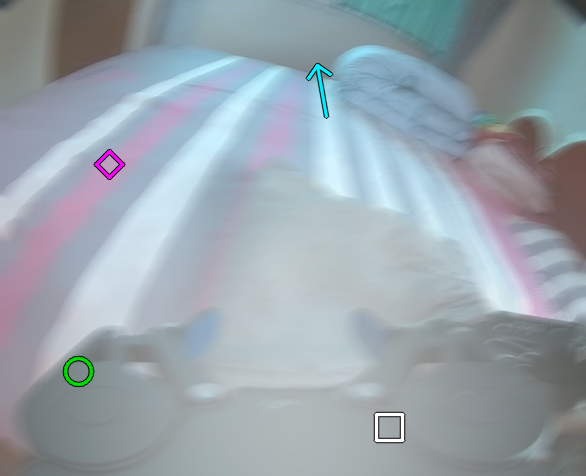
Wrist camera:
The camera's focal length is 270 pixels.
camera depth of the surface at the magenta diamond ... 27.3 centimetres
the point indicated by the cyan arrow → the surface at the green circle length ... 171.6 centimetres
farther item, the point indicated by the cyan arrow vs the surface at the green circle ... the point indicated by the cyan arrow
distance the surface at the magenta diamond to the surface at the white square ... 36.0 centimetres
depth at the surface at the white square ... 4.7 centimetres
